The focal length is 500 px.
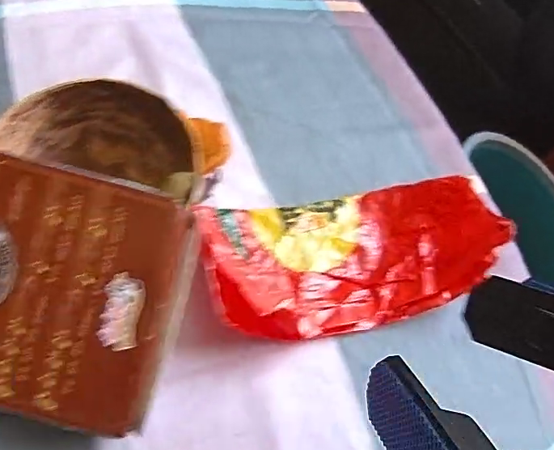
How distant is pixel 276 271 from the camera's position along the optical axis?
0.261 meters

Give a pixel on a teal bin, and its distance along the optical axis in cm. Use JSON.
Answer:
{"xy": [536, 217], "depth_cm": 58.9}

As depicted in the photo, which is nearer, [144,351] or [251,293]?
[144,351]

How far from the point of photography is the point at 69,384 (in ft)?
0.572

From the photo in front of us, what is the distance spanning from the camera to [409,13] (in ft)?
3.184

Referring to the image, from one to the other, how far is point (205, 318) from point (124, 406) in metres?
0.071

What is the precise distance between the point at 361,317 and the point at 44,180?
178mm

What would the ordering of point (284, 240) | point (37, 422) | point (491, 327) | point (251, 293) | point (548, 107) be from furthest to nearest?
point (548, 107)
point (284, 240)
point (251, 293)
point (37, 422)
point (491, 327)

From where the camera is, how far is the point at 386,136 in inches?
14.62

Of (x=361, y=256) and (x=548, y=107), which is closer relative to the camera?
(x=361, y=256)

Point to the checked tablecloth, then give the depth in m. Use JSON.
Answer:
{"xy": [260, 40], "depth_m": 0.374}

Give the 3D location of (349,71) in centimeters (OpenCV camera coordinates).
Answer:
(6.4, -12.5, 39.7)

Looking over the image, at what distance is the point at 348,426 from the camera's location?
0.800 feet

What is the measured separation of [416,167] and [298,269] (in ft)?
0.496

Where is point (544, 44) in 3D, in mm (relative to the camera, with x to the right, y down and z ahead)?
(484, -301, 739)

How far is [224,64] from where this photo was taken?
343mm

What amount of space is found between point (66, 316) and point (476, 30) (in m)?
0.916

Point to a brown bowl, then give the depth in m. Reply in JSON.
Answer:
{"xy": [91, 131], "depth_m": 0.248}

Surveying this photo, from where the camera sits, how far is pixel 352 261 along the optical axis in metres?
0.289

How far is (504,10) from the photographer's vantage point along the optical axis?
78.4 centimetres
